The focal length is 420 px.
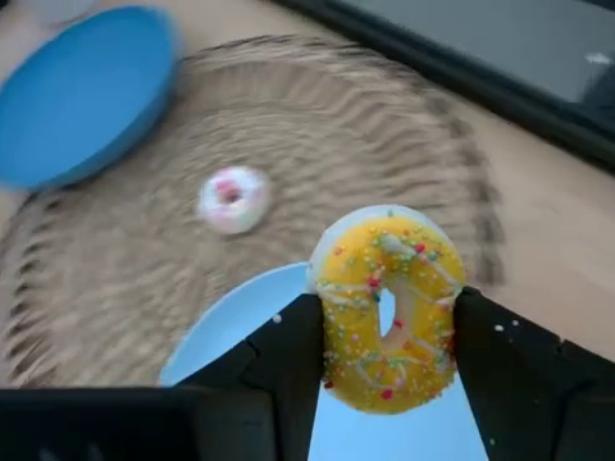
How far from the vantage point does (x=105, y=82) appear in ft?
1.298

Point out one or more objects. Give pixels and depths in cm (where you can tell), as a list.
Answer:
- light blue plate (226, 329): 24.5 cm
- yellow sprinkled donut (385, 307)

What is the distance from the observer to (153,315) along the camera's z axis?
282 mm

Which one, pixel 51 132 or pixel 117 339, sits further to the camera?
pixel 51 132

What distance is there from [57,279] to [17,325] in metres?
0.040

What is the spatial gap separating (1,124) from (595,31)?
1.598 ft

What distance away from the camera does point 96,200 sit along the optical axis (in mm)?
345

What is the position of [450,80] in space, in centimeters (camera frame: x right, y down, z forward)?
(10.1, -10.6, 28.4)

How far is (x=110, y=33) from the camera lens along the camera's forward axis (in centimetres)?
40.5

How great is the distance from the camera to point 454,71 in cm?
28.1

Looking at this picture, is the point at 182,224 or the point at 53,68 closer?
the point at 182,224

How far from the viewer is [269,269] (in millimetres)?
270

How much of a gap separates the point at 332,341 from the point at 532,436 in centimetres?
4.4

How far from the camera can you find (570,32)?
28.3cm

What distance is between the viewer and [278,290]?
0.804 feet

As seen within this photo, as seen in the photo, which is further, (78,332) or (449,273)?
(78,332)

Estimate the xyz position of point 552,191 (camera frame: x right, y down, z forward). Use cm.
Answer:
(14.8, -2.4, 23.7)

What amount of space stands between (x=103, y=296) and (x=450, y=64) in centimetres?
29.2
